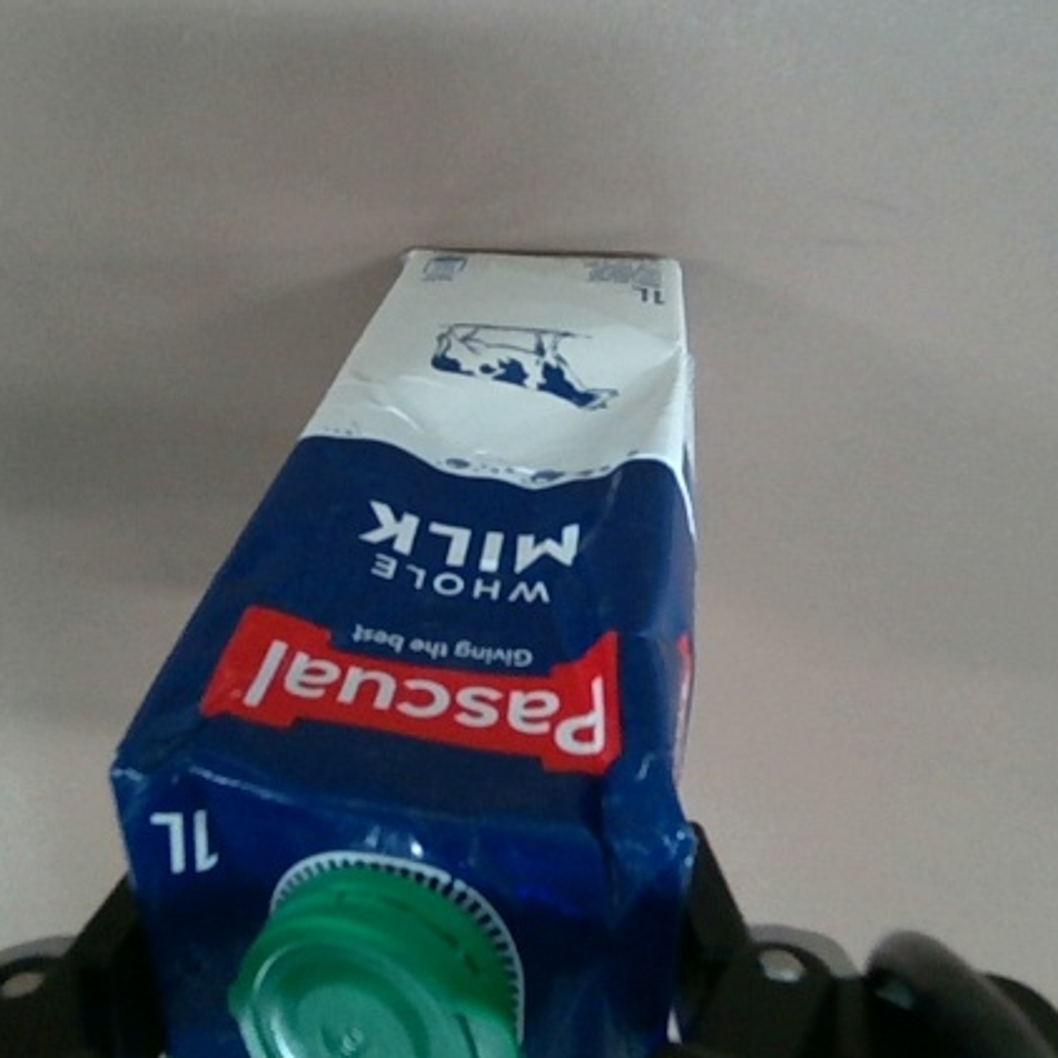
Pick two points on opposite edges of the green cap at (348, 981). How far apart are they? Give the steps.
True size ≈ 3.2 cm
Edges: (234, 981), (512, 981)
Apparent size = 512 - 234 = 278 px
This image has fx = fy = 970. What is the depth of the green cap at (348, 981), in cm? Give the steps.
Distance from the camera = focal length · true size / apparent size = 970 · 3.2 / 278 = 11.2 cm
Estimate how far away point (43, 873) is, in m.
0.399
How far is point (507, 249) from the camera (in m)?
0.268
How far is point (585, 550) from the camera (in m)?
0.151
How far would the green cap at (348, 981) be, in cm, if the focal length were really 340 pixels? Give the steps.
Distance from the camera = focal length · true size / apparent size = 340 · 3.2 / 278 = 3.9 cm
